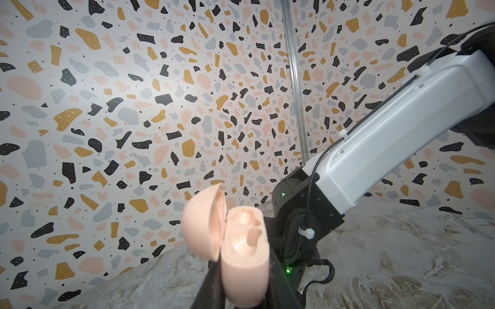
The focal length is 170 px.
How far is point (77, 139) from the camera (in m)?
0.51
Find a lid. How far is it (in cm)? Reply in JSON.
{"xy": [205, 209], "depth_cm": 7.9}
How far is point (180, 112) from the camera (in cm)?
65.9
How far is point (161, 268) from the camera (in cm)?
55.7
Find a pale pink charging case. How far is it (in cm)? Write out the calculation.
Pixel: (205, 235)
Edge pixels: (198, 193), (267, 286)
Size in the image = sqrt((267 - 198)**2 + (286 - 193)**2) = 116 px
Physical size ~ 4.9 cm
Depth = focal length * physical size / size in the image = 170 * 4.9 / 116 = 7.2 cm
